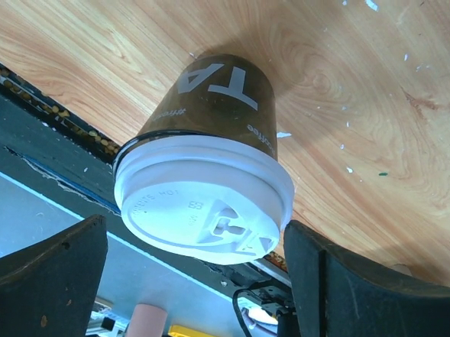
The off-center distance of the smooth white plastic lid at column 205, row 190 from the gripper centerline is 5 mm right.
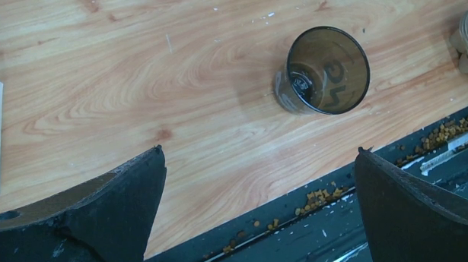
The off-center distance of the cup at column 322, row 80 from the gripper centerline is 74 mm right.
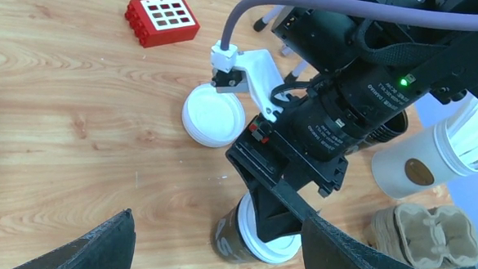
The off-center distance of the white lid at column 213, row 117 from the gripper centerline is 11 mm left.
